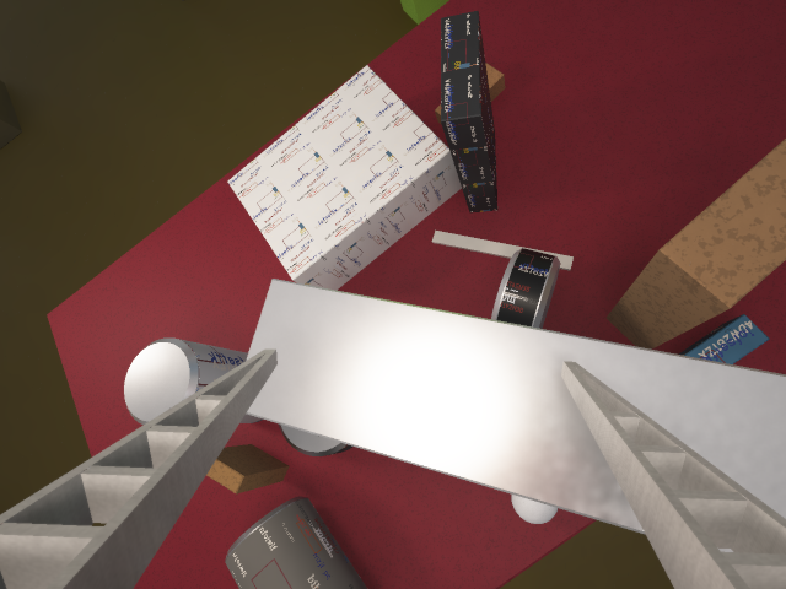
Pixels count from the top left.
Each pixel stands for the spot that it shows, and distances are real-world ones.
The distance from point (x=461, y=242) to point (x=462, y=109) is 0.147 m.
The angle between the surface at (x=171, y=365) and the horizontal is 0 deg.
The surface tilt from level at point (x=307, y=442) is 1 deg.
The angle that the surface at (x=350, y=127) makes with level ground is 0 deg.
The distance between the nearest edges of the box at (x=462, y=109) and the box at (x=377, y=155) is 0.007 m.
